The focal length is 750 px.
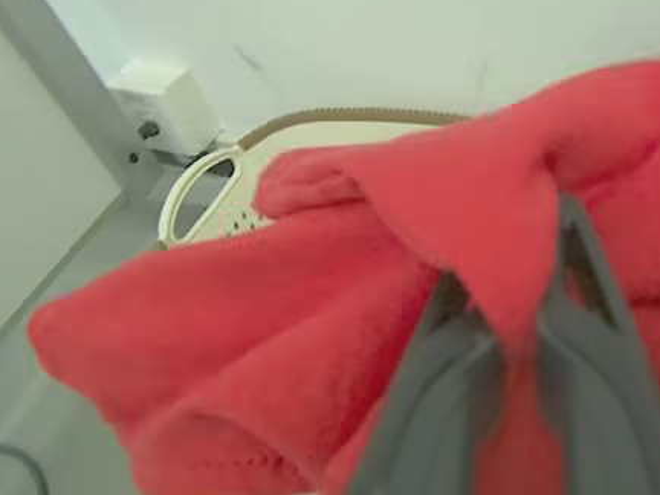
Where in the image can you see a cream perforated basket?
(222, 181)

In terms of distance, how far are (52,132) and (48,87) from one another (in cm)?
4.3

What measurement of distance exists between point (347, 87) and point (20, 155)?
0.315 metres

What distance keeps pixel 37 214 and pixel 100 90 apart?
0.131 m

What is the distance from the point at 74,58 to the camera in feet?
2.484

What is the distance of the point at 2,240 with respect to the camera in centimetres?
77.1

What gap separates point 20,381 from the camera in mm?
841

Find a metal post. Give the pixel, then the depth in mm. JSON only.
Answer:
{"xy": [40, 43], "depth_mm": 730}

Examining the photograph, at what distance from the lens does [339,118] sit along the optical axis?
68.7 centimetres

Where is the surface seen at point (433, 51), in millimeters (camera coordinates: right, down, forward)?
(77, -150, 562)

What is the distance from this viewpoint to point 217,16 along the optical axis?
0.688 meters

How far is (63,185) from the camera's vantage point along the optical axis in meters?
0.802

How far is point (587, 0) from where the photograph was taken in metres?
0.446

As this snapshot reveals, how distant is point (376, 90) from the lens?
0.636m

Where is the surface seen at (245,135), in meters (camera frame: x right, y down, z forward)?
(-0.080, -0.110, 0.754)
